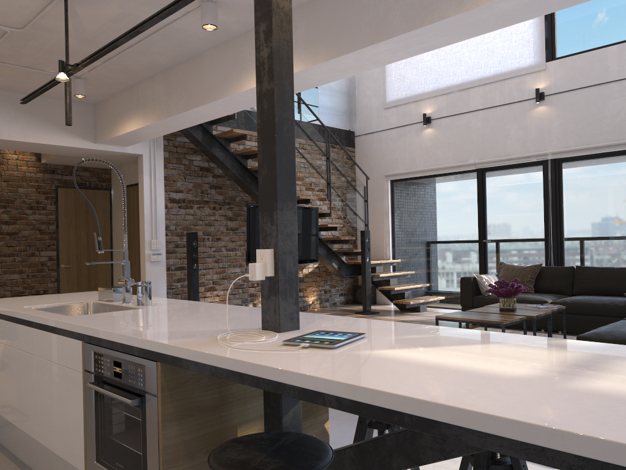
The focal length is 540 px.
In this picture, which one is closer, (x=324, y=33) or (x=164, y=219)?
(x=324, y=33)

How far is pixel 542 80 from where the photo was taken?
7.06 meters

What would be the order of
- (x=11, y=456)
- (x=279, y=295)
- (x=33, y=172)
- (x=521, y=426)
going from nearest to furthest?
(x=521, y=426)
(x=279, y=295)
(x=11, y=456)
(x=33, y=172)

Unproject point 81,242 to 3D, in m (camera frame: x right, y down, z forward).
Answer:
(-3.32, -0.01, 7.75)

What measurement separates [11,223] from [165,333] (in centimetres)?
623

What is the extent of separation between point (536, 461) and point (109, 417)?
1671 mm

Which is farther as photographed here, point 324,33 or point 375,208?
point 375,208

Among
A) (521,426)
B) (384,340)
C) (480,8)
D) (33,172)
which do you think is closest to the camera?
(521,426)

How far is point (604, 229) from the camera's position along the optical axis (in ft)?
21.8

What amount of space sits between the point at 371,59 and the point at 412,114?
16.9 feet

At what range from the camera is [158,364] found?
180 centimetres

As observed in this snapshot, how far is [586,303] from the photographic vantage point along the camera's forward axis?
5583mm

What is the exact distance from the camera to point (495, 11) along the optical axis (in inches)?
113

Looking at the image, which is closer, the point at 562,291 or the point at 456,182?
the point at 562,291

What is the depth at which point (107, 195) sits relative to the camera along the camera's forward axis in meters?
8.04

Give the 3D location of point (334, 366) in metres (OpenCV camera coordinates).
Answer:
(0.05, 0.31, 1.36)

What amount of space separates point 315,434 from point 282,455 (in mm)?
840

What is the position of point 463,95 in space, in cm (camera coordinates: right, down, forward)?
(219, -214, 787)

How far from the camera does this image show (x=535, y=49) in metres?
7.11

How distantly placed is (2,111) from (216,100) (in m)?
2.57

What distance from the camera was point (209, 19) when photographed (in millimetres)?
3586

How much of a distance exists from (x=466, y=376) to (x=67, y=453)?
1938 mm

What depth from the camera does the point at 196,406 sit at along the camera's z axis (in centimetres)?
189
